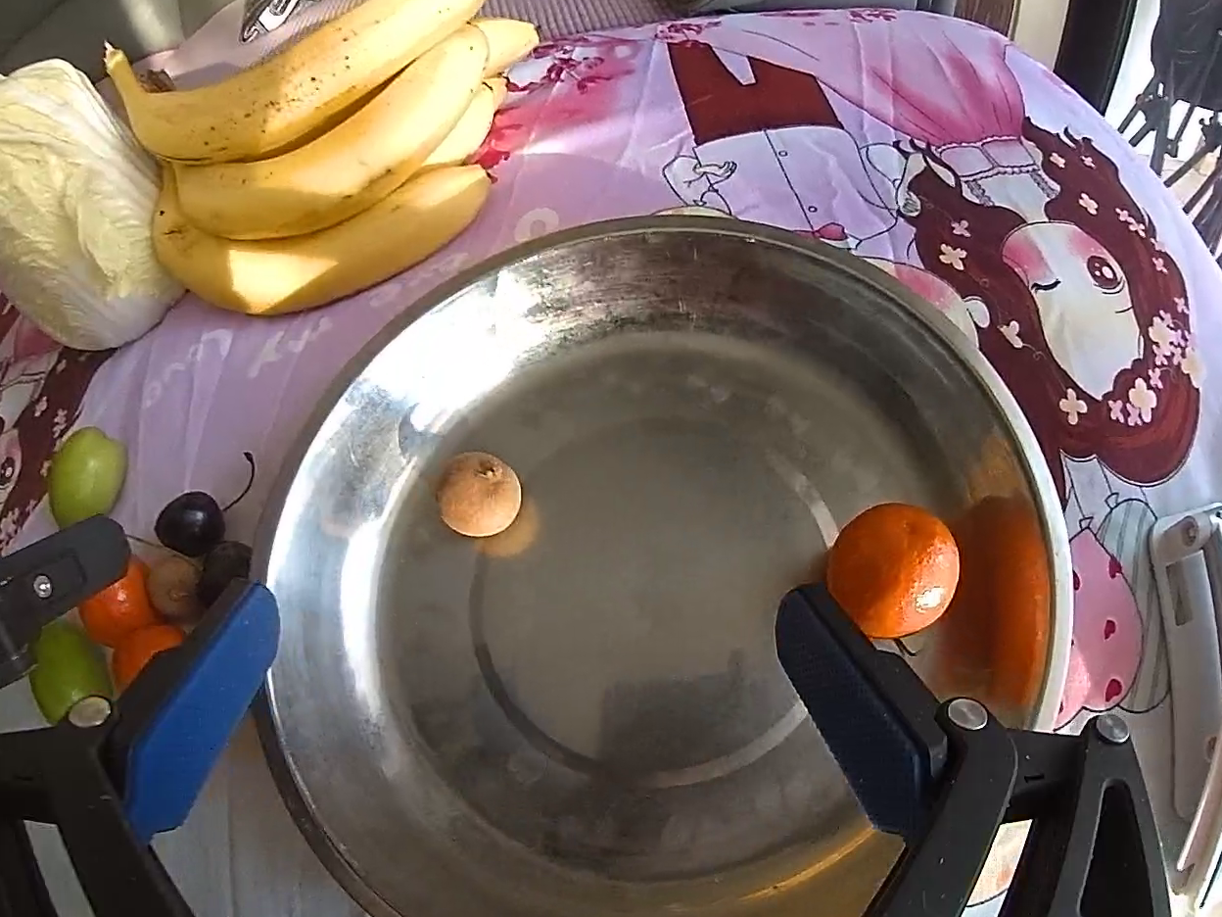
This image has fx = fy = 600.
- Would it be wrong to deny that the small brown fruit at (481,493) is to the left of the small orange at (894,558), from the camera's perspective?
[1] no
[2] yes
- 2
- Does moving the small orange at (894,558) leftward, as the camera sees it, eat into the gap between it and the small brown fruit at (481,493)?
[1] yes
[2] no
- 1
